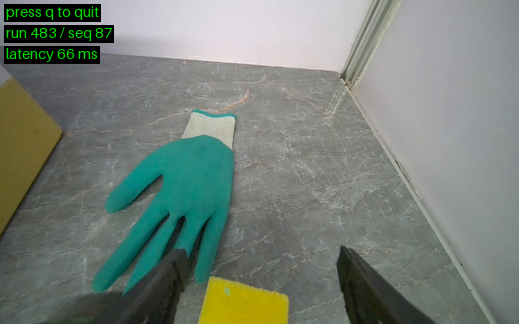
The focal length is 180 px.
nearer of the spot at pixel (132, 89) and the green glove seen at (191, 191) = green glove seen at (191, 191)
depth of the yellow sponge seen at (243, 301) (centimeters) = 15
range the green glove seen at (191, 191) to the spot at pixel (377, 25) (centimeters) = 48
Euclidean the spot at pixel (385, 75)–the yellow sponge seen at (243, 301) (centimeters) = 46
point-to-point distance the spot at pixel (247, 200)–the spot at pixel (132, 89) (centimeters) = 28
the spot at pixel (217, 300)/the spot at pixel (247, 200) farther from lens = spot at pixel (247, 200)
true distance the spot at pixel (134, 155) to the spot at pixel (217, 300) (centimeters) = 19
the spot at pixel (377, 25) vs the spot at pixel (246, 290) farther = spot at pixel (377, 25)
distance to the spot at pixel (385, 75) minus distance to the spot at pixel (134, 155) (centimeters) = 15
